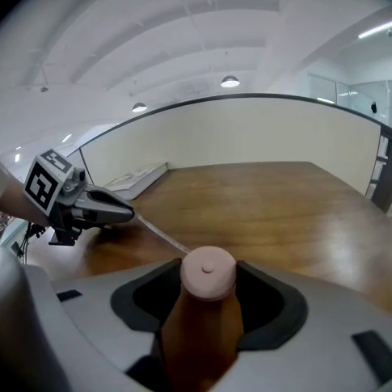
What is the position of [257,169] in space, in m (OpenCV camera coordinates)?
(0.206, -0.090, 0.377)

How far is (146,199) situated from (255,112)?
0.48m

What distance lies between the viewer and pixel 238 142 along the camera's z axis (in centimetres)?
44.3

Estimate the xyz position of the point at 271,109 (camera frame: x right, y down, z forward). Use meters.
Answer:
(0.274, -0.331, 0.352)

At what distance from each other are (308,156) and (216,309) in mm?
616

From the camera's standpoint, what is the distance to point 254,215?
0.623ft

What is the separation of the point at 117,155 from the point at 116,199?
1.620ft

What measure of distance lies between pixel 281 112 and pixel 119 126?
0.72 m

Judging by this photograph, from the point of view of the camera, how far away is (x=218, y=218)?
0.20 meters

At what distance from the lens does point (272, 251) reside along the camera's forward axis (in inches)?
4.86

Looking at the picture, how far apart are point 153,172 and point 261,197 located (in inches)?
14.71

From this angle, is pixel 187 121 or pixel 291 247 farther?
pixel 187 121

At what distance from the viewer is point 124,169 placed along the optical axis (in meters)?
0.62

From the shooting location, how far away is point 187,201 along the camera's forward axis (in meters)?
0.27

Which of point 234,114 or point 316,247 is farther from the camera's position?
point 234,114

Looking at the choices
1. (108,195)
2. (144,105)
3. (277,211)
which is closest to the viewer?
(277,211)

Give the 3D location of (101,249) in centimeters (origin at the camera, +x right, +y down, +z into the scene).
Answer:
(-17.3, 9.3, 18.3)

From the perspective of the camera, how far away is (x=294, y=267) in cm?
9.7

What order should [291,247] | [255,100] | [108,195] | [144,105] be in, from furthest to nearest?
[144,105] → [255,100] → [108,195] → [291,247]

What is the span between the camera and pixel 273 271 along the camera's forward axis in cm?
6.3

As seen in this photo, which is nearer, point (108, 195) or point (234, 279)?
point (234, 279)

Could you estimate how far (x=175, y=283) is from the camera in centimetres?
8.7

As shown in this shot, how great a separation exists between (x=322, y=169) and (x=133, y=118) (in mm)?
816
